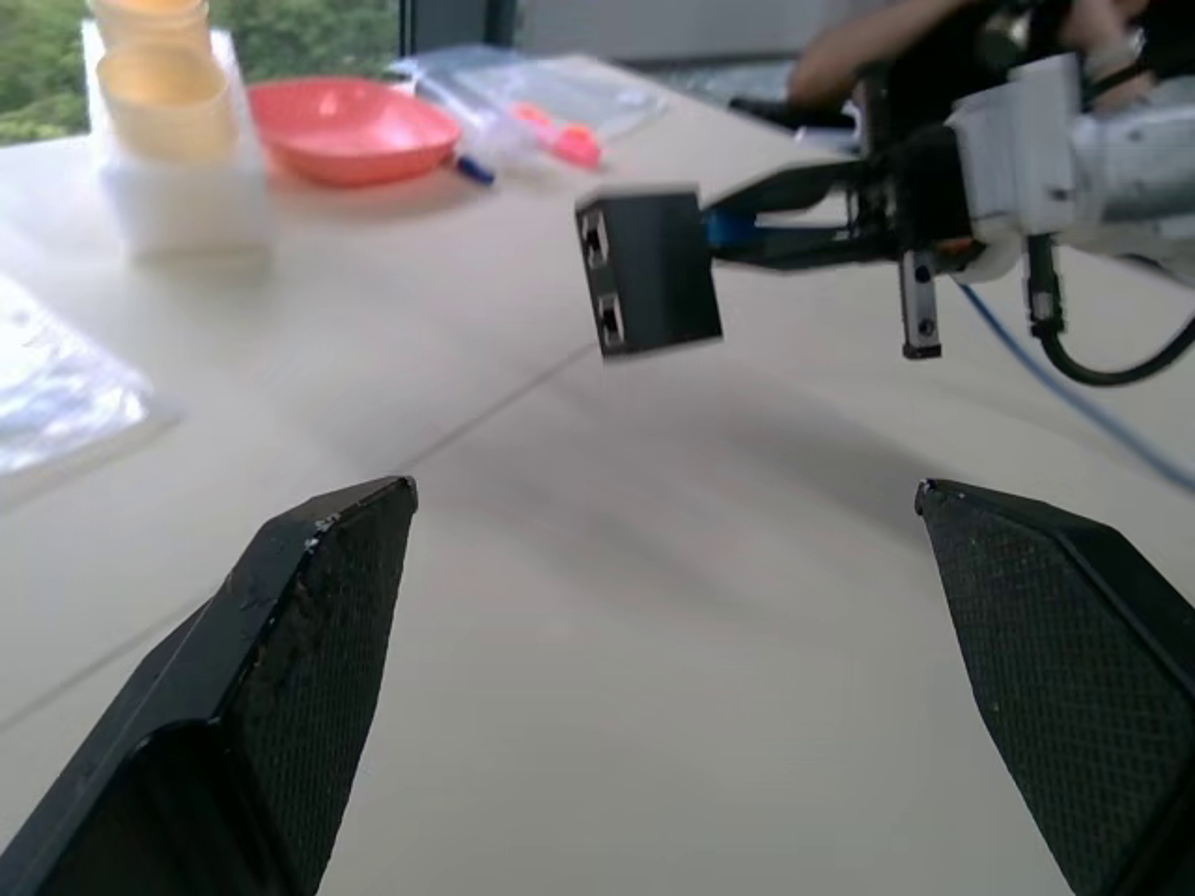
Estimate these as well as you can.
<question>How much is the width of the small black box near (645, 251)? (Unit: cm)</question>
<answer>5 cm</answer>
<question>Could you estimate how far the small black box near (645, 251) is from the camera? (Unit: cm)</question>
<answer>26 cm</answer>
